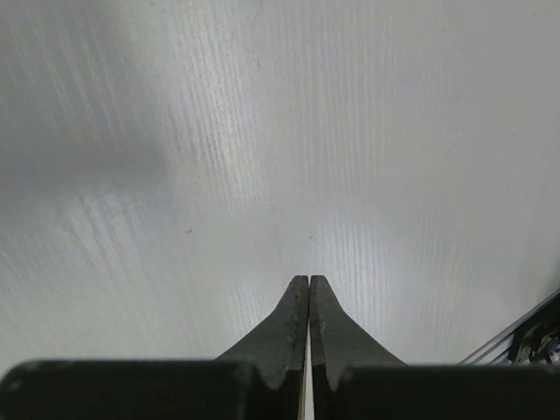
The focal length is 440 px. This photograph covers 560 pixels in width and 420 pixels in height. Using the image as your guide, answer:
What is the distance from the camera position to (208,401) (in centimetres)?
3.3

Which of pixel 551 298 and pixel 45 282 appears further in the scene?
pixel 551 298

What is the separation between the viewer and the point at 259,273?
0.725 feet

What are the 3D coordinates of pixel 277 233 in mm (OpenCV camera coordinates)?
(-1, 12, 216)

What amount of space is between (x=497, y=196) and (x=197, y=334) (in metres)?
0.238

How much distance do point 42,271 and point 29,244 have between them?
0.012 meters

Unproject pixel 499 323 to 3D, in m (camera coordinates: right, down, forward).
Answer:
(0.229, 0.119, 0.431)

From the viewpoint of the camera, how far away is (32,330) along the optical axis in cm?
17.1

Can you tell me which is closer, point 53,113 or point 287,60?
point 53,113

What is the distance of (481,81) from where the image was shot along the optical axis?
0.250 metres

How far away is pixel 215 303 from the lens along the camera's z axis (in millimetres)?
214

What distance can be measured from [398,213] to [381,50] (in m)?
0.099

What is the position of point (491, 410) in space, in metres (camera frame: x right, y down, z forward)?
(0.016, 0.015, 0.030)

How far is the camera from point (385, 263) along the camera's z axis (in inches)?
10.85

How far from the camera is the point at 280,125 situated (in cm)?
19.1

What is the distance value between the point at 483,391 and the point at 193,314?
0.191 m

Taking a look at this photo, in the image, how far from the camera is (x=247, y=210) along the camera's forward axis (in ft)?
0.659

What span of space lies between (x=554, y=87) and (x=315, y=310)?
0.932 ft

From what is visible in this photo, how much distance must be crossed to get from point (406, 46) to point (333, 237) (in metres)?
0.104

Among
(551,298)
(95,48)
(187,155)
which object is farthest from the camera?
(551,298)

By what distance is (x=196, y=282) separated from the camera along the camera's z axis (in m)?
0.203

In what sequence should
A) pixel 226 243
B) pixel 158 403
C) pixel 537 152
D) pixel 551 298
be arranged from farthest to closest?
pixel 551 298
pixel 537 152
pixel 226 243
pixel 158 403

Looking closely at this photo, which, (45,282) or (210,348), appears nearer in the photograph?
(45,282)
